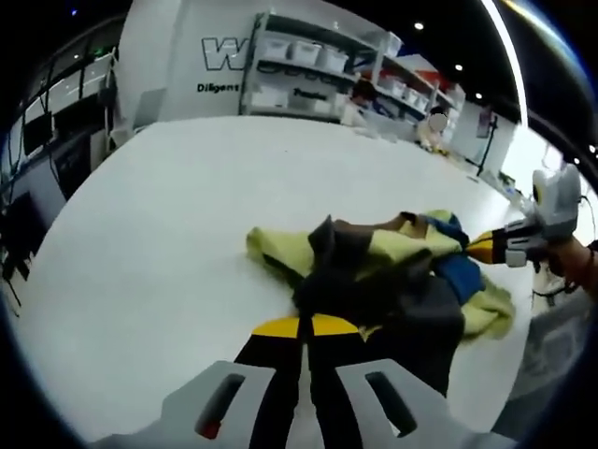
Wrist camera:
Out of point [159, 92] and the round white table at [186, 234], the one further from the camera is point [159, 92].
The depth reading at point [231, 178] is 0.9 feet.
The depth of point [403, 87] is 7.3 feet.
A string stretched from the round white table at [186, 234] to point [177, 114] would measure 8.2 feet.
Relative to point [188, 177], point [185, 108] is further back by 5.0 feet.
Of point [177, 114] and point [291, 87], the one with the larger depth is point [291, 87].
